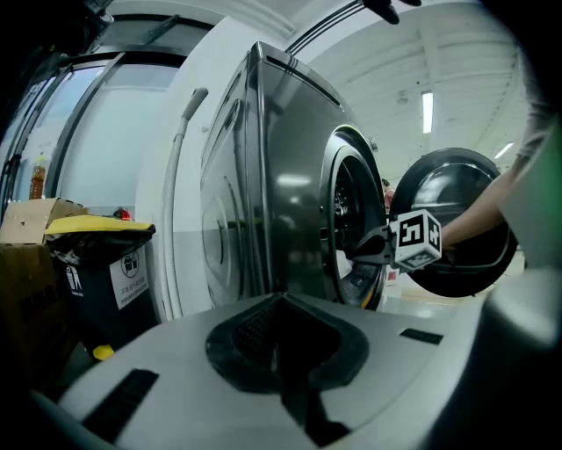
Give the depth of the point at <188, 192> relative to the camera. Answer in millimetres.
684 millimetres or so.
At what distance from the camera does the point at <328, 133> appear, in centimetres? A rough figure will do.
17 centimetres, roughly.
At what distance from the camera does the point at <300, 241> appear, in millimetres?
Approximately 129 millimetres.
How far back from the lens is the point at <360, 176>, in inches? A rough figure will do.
Somewhere near 16 inches.
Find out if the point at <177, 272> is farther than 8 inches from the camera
Yes.
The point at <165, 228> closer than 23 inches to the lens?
Yes.
